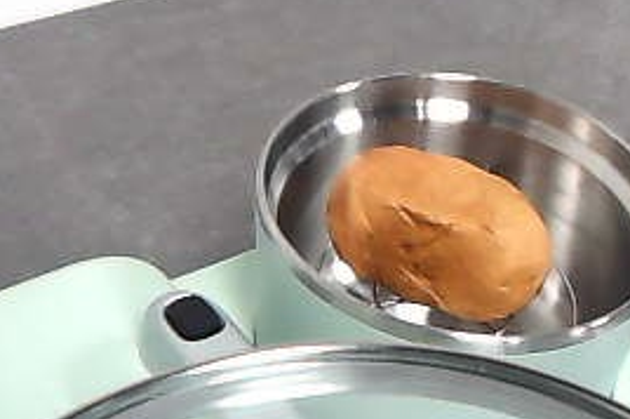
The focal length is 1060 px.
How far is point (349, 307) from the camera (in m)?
0.353
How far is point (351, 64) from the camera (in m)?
0.707
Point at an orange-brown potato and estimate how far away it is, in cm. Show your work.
Position in the image: (438, 229)
Endpoints: (332, 184), (544, 280)
Apparent size = sqrt((544 - 332)^2 + (280 - 184)^2) = 233 px
Physical size: about 9.0 cm
Distance = focal length * physical size / apparent size = 1060 * 9.0 / 233 = 40.9 cm
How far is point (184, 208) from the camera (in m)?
0.592
